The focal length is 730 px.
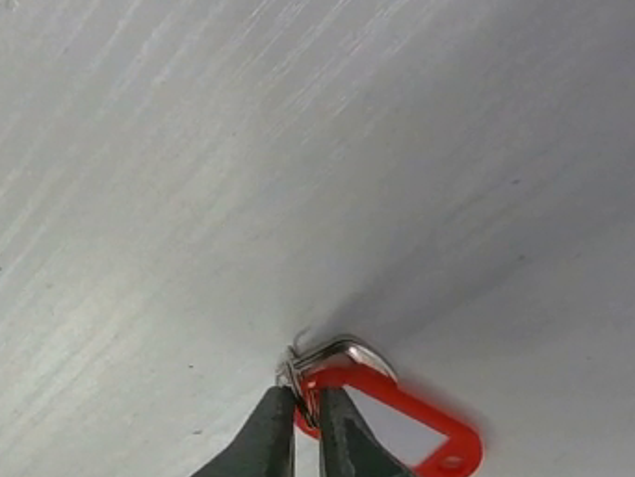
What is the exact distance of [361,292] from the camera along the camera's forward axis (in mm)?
143

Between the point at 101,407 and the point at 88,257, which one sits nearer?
the point at 88,257

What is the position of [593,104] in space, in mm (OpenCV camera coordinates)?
(44, -21, 119)

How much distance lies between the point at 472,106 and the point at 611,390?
2.91 inches

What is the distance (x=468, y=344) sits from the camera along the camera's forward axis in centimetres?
14.9

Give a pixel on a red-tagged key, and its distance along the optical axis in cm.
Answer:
(400, 427), 16.4 cm

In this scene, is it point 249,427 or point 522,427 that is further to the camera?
point 522,427

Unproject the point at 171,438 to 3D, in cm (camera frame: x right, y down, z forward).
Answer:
(-3.6, 4.9, 17.3)

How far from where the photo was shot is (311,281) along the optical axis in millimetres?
143

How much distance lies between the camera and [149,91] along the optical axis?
123 mm

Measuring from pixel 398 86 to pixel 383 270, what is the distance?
0.120 feet

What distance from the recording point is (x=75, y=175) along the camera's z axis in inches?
5.25

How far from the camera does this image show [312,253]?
0.14m

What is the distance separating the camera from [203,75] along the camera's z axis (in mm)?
121

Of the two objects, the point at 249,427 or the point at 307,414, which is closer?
the point at 249,427

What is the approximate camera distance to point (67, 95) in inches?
4.91

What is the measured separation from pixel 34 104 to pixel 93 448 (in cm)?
9.1

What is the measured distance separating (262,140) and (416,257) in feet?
0.12
